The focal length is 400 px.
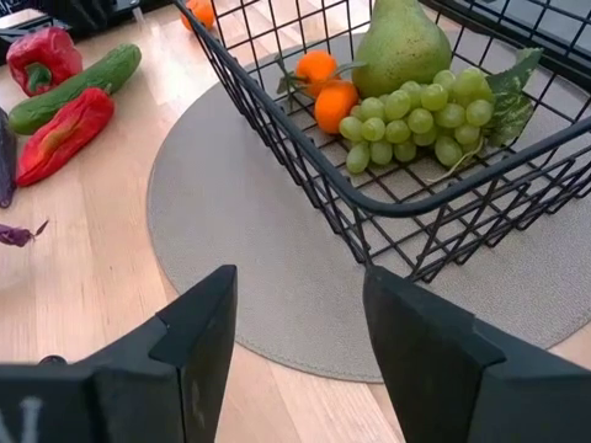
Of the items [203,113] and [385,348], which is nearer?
[385,348]

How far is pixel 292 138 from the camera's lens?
6.66 inches

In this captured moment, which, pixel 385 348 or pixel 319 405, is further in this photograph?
pixel 319 405

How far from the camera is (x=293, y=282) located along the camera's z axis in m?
0.257

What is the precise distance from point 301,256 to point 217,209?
8.1 cm

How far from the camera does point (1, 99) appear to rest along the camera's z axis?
1.556 feet

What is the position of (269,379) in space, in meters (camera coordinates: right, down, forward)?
(-0.015, 0.088, 0.220)

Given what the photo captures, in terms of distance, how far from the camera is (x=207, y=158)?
34.7 cm

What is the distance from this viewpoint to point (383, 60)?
28.8cm

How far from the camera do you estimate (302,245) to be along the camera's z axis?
10.80 inches

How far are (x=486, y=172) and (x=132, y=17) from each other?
1.998ft

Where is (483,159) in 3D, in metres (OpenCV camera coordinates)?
(0.135, -0.045, 0.296)

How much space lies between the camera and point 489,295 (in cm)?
23.5

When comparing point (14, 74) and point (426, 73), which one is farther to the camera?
point (14, 74)

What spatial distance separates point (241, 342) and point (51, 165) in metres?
0.261

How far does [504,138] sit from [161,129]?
0.296 metres

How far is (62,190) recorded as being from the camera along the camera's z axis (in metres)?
0.344

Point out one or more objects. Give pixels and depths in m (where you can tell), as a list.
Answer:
- matt grey mat (241, 234): 0.287 m
- black wire-mesh metal basket (450, 185)
